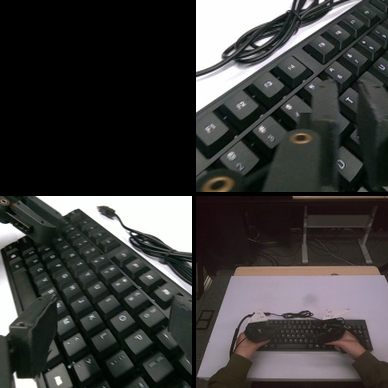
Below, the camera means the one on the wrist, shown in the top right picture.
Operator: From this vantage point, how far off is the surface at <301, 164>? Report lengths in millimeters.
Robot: 62
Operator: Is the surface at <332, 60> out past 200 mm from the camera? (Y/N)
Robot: N
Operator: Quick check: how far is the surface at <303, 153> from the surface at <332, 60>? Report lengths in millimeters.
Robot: 105
